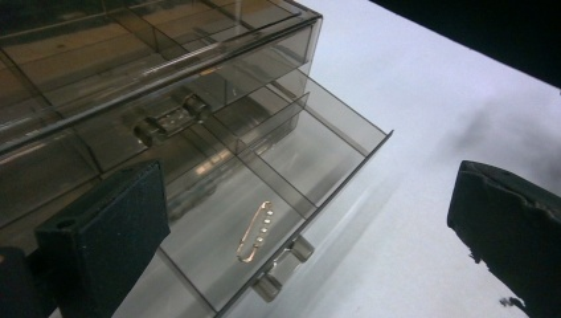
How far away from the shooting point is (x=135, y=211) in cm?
7.2

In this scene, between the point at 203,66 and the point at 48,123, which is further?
the point at 203,66

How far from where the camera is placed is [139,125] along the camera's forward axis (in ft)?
0.407

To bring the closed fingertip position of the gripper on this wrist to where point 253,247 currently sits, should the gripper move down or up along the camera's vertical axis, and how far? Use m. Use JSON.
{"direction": "down", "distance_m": 0.039}

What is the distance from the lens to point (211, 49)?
0.470 ft

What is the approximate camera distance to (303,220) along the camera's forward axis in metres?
0.208

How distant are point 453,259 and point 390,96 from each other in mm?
184

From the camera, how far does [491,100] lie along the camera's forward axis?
350mm

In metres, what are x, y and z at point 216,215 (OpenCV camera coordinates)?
(-0.045, 0.039, 0.201)

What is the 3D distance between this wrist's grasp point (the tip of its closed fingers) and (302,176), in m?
0.119

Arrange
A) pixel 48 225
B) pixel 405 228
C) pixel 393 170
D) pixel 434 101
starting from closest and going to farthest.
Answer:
pixel 48 225, pixel 405 228, pixel 393 170, pixel 434 101

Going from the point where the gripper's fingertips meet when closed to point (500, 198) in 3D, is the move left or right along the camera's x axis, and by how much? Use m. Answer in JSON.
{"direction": "right", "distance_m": 0.043}

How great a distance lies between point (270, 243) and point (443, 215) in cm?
14.3

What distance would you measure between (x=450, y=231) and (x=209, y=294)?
0.183 meters

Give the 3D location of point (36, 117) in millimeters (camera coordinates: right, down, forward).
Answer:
(-85, -15, 99)

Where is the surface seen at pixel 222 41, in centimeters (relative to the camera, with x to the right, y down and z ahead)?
(-3.0, -6.2, 15.1)

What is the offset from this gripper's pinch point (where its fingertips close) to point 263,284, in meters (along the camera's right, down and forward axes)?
(-0.017, 0.049, 0.016)

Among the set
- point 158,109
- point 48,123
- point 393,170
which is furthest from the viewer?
point 393,170

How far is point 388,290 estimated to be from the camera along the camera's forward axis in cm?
18.5

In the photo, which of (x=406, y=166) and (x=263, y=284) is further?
(x=406, y=166)

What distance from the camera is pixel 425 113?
0.312m

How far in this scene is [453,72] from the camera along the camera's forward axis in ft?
1.245

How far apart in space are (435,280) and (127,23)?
27.3 cm

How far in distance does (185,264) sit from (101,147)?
0.307ft

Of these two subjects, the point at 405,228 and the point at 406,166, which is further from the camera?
the point at 406,166

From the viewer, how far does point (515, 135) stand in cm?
31.1

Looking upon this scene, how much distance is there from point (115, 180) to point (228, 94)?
0.317ft
